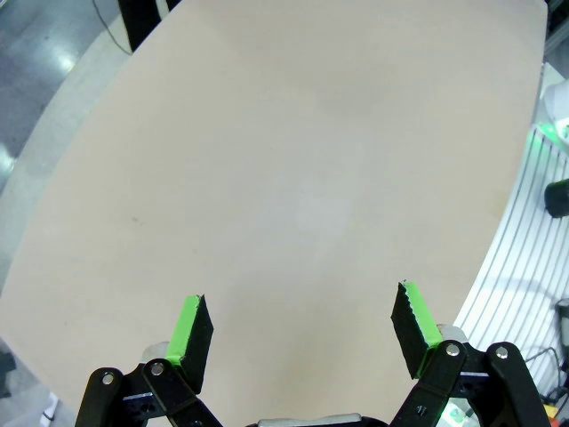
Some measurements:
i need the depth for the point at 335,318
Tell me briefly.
Estimated at 38.1 centimeters.
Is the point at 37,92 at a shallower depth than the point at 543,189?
No.
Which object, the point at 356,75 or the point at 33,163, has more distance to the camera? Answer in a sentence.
It's the point at 33,163.
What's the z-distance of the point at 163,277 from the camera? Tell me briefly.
Looks like 38.6 centimeters.
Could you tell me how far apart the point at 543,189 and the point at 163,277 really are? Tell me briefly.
Around 76.1 centimeters, point to point.
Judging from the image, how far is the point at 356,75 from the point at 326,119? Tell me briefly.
Somewhere around 8.7 centimeters.
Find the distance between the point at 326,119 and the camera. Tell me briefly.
41.2 centimeters or so.
